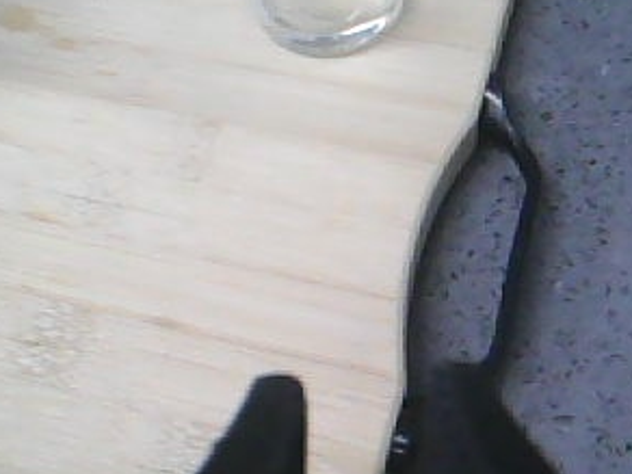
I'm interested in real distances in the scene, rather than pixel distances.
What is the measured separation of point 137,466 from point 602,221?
5.21 inches

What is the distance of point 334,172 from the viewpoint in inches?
10.68

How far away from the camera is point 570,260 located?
0.895 feet

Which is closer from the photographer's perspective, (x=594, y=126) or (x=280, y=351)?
(x=280, y=351)

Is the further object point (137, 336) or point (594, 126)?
point (594, 126)

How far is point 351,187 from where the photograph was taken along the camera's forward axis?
268mm

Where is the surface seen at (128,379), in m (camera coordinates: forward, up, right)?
(0.248, -0.032, -0.042)

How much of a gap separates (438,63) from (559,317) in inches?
2.99

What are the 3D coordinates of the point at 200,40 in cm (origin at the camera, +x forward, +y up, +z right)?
(29.8, 5.6, -3.3)

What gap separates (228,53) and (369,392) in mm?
108

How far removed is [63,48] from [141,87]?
0.03 m

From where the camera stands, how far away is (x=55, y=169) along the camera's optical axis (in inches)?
11.01

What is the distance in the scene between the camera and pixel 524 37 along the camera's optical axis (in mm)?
311

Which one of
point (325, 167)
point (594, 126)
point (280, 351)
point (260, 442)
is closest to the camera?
point (260, 442)

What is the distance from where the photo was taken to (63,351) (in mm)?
253

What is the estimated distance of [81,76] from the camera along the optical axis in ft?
0.97

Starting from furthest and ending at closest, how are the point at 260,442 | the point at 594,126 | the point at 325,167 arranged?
the point at 594,126 → the point at 325,167 → the point at 260,442

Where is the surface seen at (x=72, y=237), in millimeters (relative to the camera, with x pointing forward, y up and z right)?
(269, 0, -60)

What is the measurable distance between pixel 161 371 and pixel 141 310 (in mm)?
17

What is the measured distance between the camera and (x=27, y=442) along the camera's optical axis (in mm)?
243

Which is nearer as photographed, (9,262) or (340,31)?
(9,262)

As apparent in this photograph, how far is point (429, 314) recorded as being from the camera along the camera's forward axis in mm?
269

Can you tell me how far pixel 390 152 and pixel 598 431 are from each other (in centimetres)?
8.5
